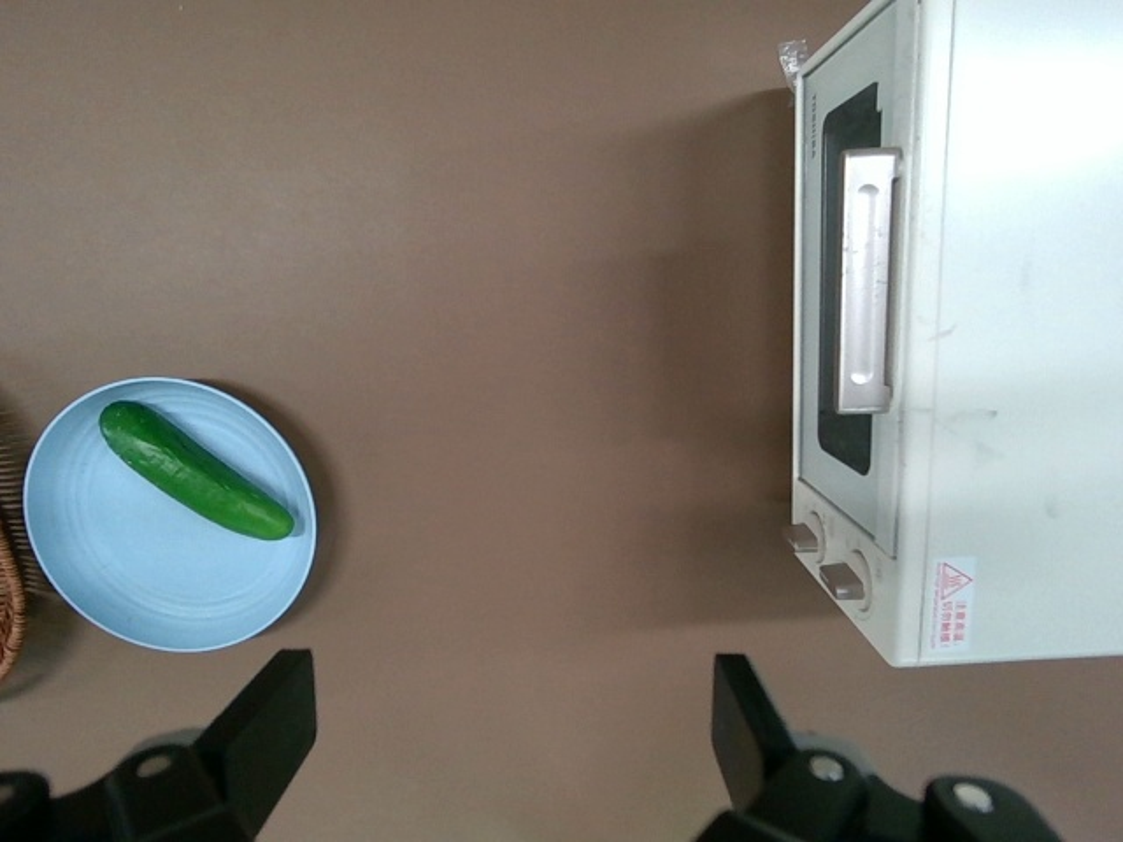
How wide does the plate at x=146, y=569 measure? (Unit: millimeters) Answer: about 222 millimeters
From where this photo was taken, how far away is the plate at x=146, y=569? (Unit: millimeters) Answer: about 557 millimeters
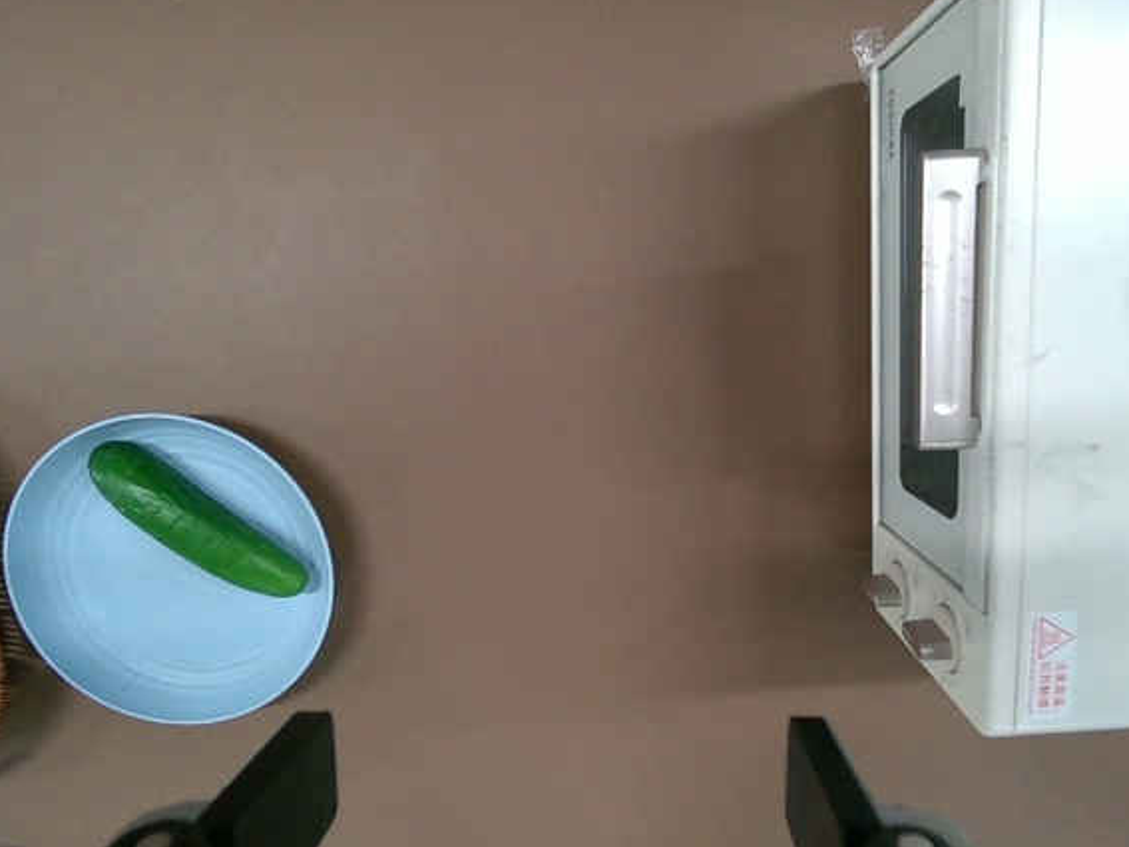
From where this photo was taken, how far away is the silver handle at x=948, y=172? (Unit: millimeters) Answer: about 334 millimeters
